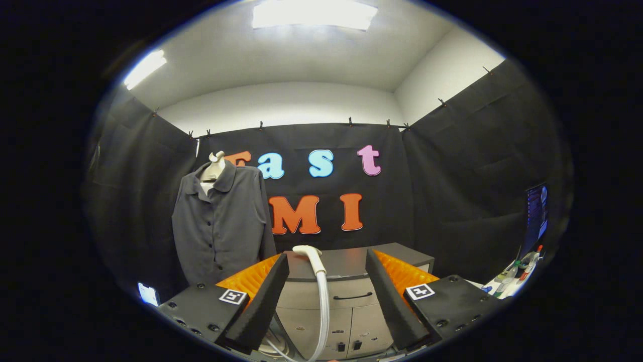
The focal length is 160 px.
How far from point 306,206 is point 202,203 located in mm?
782

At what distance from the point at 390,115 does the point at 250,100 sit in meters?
2.308

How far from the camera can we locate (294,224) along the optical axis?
1.165m

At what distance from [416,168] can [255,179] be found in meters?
1.286

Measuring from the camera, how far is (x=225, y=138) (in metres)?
1.321

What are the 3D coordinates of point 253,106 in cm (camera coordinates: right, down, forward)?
(-113.2, -143.7, 208.4)

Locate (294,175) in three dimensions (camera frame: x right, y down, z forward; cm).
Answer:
(-24.8, -10.9, 124.4)

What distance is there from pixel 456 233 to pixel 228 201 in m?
1.307

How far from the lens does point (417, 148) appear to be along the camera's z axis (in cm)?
127.6

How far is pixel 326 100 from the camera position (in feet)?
7.420

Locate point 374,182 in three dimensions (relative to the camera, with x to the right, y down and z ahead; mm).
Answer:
(392, -45, 1291)

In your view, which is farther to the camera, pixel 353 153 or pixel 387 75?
pixel 387 75

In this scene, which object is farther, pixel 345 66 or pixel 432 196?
pixel 345 66

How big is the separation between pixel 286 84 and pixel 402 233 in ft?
9.863

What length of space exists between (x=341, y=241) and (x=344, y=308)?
2.615 ft

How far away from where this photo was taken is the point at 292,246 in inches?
44.69

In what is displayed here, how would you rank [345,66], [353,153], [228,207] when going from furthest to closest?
[345,66], [353,153], [228,207]

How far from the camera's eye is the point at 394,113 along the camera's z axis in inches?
92.70

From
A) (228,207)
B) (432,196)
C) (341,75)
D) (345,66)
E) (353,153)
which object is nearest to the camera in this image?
(228,207)

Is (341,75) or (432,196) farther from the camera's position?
(341,75)

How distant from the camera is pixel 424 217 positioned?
1.156 m

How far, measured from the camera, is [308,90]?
2.270 m

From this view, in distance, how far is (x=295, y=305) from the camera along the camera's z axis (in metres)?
0.381
